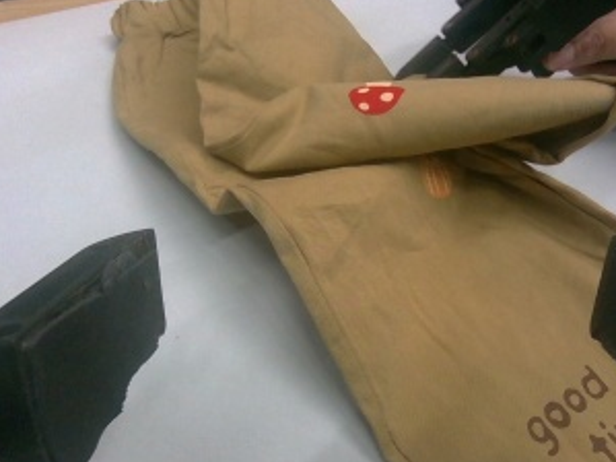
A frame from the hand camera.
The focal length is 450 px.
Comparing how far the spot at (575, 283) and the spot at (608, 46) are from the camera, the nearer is the spot at (575, 283).
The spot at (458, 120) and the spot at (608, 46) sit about 12.5 cm from each other.
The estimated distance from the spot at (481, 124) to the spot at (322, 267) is 9.6 cm.
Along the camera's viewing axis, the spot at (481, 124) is 19.0 cm out.
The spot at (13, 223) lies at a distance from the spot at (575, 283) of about 24.7 cm.
